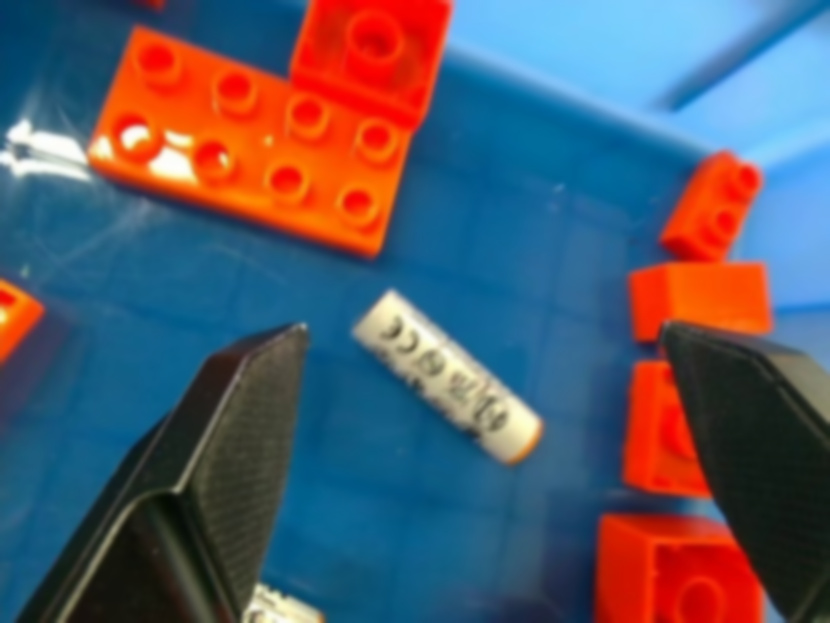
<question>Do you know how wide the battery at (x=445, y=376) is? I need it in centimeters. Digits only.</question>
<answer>1.5</answer>
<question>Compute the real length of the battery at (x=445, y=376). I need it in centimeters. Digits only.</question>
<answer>5.1</answer>
